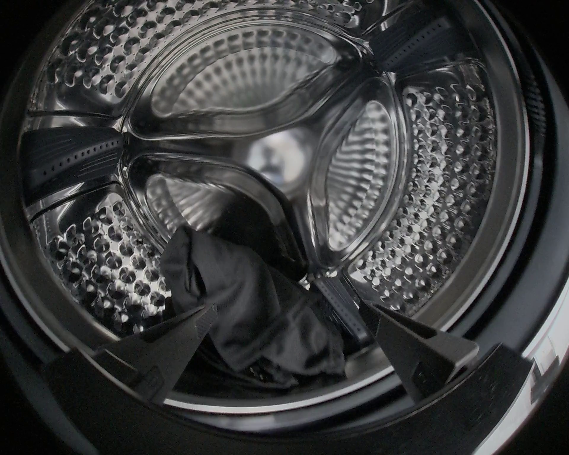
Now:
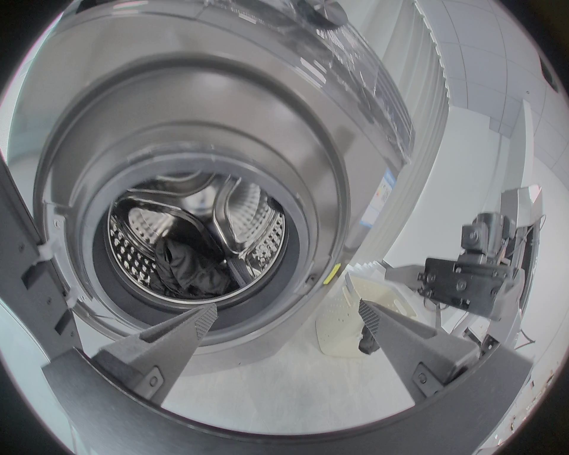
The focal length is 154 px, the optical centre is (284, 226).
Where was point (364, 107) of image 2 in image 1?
out of view
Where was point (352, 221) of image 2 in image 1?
out of view
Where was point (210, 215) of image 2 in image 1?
[296, 191]
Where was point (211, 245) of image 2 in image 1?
[288, 252]
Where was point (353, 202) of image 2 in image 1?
out of view
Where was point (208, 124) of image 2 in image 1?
out of view
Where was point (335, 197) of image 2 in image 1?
out of view
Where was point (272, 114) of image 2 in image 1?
out of view
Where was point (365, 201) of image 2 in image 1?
out of view
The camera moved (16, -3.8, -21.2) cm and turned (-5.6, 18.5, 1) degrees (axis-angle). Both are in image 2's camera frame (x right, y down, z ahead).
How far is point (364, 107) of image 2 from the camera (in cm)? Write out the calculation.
Same point in image 1: out of view, so can't triangulate
Depth ≈ 13.9 cm
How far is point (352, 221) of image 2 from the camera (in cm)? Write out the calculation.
Same point in image 1: out of view, so can't triangulate
Depth ≈ 24.8 cm
